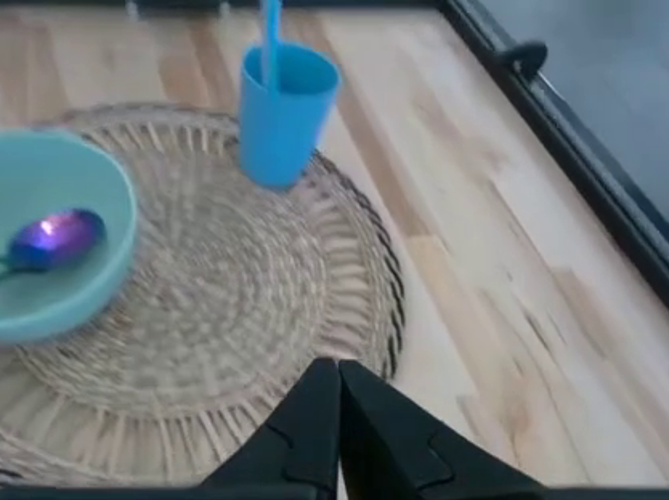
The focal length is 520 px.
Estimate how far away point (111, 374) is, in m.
0.351
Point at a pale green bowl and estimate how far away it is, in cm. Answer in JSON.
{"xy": [10, 177], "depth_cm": 36.6}
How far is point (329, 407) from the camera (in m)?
0.080
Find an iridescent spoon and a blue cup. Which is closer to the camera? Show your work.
Iridescent spoon: at (56, 239), depth ~ 35.2 cm
Blue cup: at (281, 114), depth ~ 39.7 cm
Depths: 35.2 < 39.7
Closer: iridescent spoon
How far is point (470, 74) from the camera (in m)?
0.648
